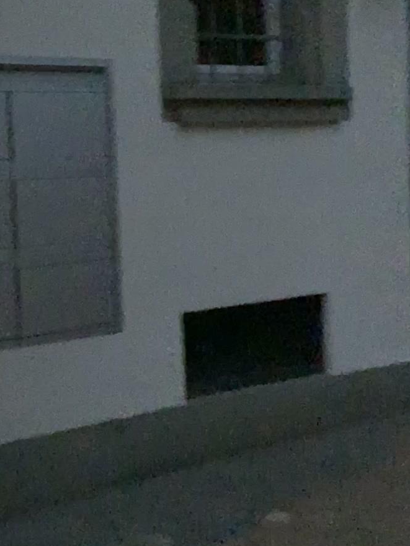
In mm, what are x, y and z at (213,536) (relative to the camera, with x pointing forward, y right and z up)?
(3292, 26, -855)

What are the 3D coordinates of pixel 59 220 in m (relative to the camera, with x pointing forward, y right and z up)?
(3.57, -0.53, 0.19)

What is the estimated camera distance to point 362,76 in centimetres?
443

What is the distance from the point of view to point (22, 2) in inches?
134

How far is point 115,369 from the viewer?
3.78 m

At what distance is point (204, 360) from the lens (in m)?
4.10

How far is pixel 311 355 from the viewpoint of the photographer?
14.5 ft

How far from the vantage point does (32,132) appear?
3.48m

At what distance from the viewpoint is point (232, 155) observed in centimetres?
404

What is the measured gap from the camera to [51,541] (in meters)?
3.28

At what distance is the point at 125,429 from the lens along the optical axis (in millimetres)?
3818

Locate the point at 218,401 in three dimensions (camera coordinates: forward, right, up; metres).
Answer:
(4.08, 0.05, -0.52)
